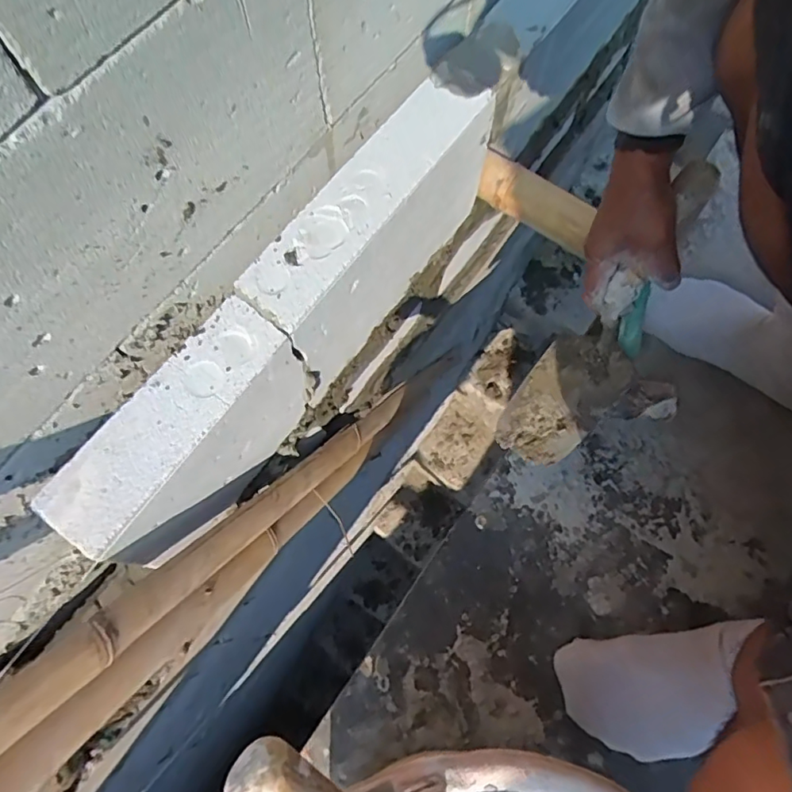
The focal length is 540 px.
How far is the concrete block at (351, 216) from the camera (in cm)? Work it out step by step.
Edge pixels: (495, 101), (286, 330)
Actual size ~ 35.4 cm
Apparent size = sqrt((495 - 286)**2 + (330 - 101)**2) = 310 px
Depth = focal length * actual size / apparent size = 540 * 35.4 / 310 = 61.7 cm
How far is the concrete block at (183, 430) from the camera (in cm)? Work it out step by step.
Edge pixels: (284, 336), (76, 548)
Actual size ~ 29.8 cm
Apparent size = sqrt((284 - 76)**2 + (548 - 336)**2) = 297 px
Depth = focal length * actual size / apparent size = 540 * 29.8 / 297 = 54.2 cm
